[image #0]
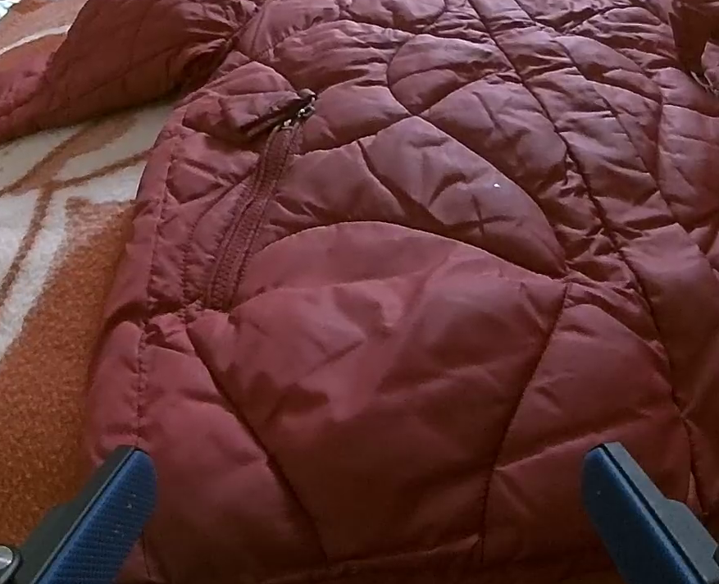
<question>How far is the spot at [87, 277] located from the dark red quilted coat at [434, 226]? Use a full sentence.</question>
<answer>The dark red quilted coat at [434, 226] lies at a distance from the spot at [87, 277] of about 216 millimetres.</answer>
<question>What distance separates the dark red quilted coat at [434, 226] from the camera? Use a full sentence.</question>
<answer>The distance between the camera and the dark red quilted coat at [434, 226] comes out to 217 millimetres.</answer>
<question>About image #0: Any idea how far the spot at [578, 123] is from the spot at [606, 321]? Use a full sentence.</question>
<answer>Measured point to point, the spot at [578, 123] and the spot at [606, 321] are 133 millimetres apart.</answer>
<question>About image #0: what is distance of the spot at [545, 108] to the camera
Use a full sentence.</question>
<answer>The distance between the lens and the spot at [545, 108] is 263 millimetres.</answer>
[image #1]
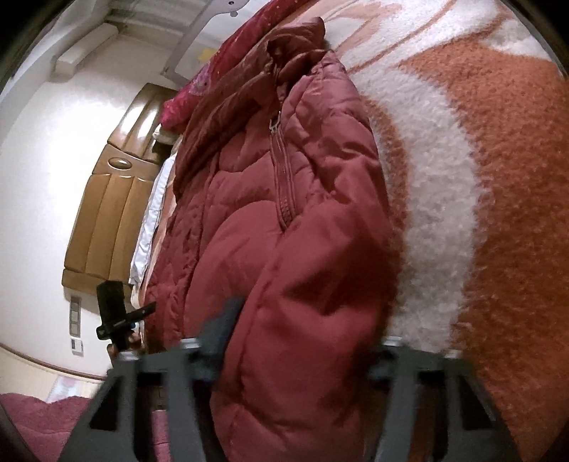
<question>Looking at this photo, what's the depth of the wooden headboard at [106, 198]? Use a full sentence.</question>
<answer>Judging by eye, the wooden headboard at [106, 198] is 1014 millimetres from the camera.</answer>
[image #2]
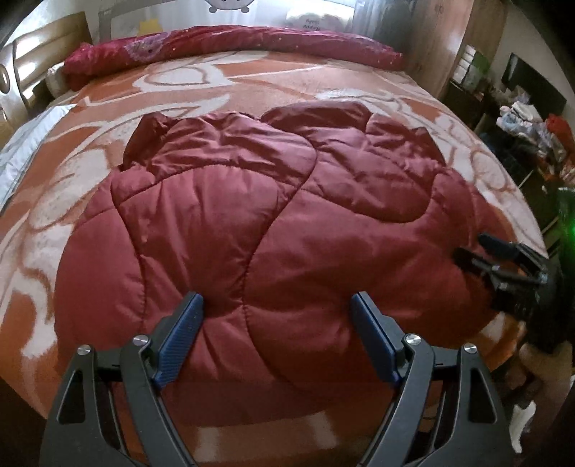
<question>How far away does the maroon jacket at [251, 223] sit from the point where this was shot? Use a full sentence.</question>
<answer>The maroon jacket at [251, 223] has a depth from the camera of 130 millimetres.</answer>
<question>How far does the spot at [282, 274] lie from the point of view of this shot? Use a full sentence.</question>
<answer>The image puts the spot at [282, 274] at a depth of 117 millimetres.</answer>
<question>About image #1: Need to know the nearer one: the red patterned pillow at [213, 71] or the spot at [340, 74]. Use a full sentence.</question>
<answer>In the depth comparison of the red patterned pillow at [213, 71] and the spot at [340, 74], the closer one is the spot at [340, 74].</answer>
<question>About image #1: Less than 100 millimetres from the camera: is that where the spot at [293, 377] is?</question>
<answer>yes</answer>
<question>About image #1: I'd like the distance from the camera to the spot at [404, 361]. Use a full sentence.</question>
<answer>From the lens, the spot at [404, 361] is about 61 millimetres away.</answer>
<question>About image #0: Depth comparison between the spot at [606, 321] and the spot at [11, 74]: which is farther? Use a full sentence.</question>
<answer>Given the spot at [606, 321] and the spot at [11, 74], the farther one from the lens is the spot at [11, 74].</answer>
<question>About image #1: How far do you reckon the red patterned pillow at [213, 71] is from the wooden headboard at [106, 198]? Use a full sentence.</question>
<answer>The real-world distance between the red patterned pillow at [213, 71] and the wooden headboard at [106, 198] is approximately 996 millimetres.</answer>
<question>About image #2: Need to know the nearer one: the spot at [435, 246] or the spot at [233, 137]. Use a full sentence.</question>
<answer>Between the spot at [435, 246] and the spot at [233, 137], the one closer to the camera is the spot at [435, 246].</answer>
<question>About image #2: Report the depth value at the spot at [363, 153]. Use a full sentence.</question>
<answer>The spot at [363, 153] has a depth from the camera of 177 millimetres.</answer>
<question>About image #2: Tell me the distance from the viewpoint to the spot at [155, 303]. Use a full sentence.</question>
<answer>The estimated depth of the spot at [155, 303] from the camera is 105 millimetres.</answer>
